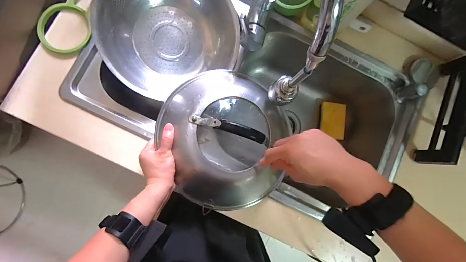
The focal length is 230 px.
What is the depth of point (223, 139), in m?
0.397
